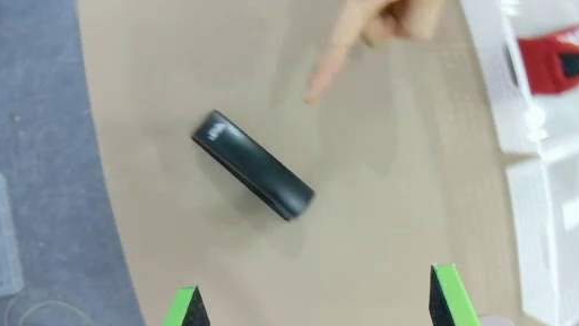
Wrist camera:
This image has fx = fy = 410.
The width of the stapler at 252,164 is 3.5 centimeters.
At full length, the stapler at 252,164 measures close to 11.4 centimeters.
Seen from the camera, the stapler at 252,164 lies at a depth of 32.9 centimeters.
